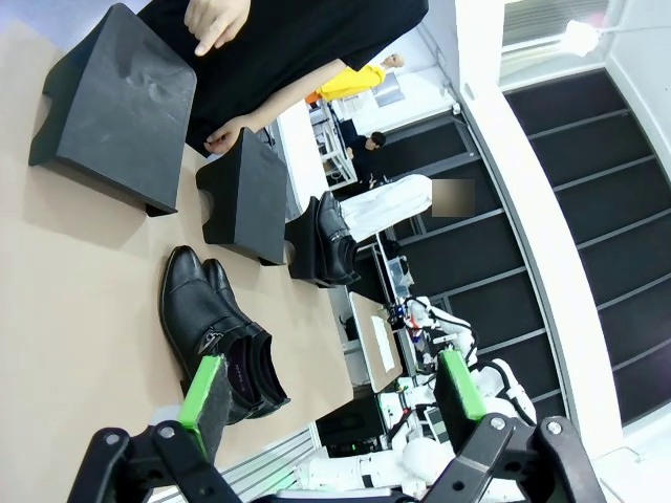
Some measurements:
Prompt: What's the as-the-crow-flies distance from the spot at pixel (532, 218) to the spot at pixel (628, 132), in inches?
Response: 65.2 in

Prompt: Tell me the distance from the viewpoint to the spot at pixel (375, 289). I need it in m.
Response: 4.423 m

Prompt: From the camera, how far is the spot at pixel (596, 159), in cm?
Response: 338.0 cm

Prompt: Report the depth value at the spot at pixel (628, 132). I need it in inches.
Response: 127.1 in

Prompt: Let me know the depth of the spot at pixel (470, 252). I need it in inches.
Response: 162.3 in

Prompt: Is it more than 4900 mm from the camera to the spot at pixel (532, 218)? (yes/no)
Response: no

